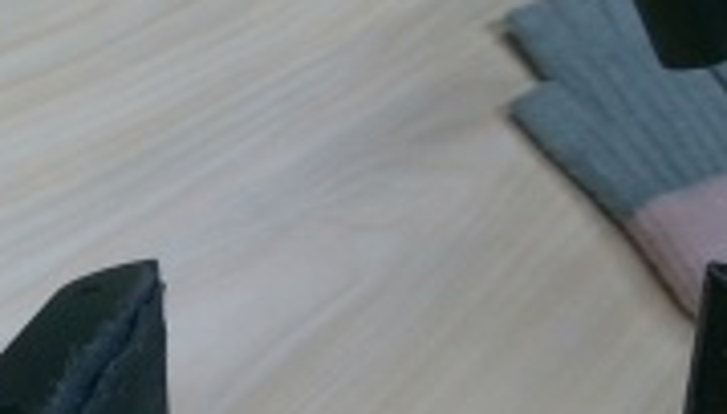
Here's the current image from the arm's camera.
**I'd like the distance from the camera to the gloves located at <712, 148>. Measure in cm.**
35.9 cm.

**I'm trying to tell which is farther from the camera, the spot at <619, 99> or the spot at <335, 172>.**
The spot at <619, 99>.

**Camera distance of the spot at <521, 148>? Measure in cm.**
34.5 cm.

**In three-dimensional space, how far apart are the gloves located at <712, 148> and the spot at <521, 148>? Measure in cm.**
8.1 cm.

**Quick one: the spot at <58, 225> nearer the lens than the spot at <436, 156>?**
Yes.

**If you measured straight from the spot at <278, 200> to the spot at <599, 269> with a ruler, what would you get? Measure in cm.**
12.0 cm.

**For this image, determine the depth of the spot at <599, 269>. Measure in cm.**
32.2 cm.

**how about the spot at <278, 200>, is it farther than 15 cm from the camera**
Yes.

